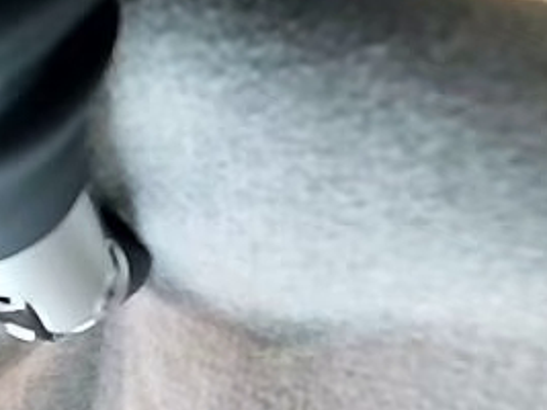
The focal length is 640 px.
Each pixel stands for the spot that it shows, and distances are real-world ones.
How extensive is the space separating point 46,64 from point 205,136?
29 mm

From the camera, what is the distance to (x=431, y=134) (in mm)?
87

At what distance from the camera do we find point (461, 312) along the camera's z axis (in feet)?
0.326

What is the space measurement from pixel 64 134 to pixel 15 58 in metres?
0.013

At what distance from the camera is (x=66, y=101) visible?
68 mm

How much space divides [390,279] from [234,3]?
44 mm

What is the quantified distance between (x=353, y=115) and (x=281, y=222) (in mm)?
18

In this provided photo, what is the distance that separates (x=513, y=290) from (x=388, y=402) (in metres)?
0.023

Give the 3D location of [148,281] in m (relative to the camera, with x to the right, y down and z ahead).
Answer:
(-0.020, 0.013, 0.106)

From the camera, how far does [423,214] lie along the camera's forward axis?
9.2 cm

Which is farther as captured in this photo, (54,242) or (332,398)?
(332,398)

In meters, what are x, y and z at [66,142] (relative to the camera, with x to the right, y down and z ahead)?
(-0.023, -0.007, 0.072)

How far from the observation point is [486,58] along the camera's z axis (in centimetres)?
8.5

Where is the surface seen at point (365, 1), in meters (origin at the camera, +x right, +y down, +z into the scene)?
(0.010, -0.024, 0.082)

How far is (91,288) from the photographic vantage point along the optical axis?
0.092 metres

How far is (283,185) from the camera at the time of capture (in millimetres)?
91

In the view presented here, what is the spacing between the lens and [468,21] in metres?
0.084

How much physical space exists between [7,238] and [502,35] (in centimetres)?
6.3

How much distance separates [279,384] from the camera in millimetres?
103
